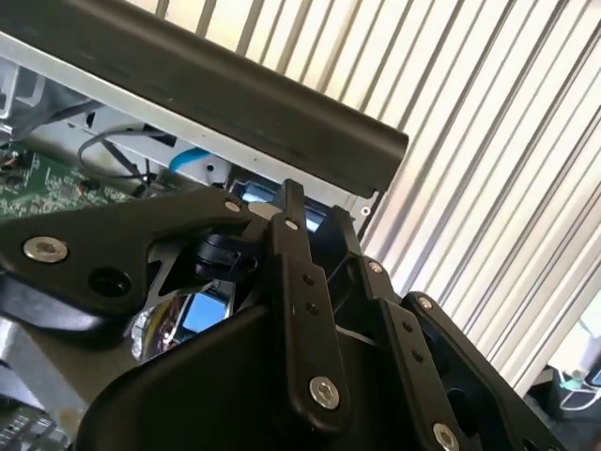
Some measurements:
Checking: how far is the surface at [469, 406] from the surface at [404, 257]? (in m) Number only.
0.304
Work out whether the surface at [469, 406] or the surface at [303, 214] is the more distant one.
surface at [303, 214]
What distance is the surface at [152, 129] from the camera at? (in m) Number only.
0.256
How far off is the surface at [549, 232] from whoever took this picture? (in m) Number only.
0.373
Depth estimate for the surface at [168, 203], please. (in m) Number only.
0.098
The surface at [315, 92] and the surface at [404, 257]: which of them is farther from the lens?
surface at [404, 257]
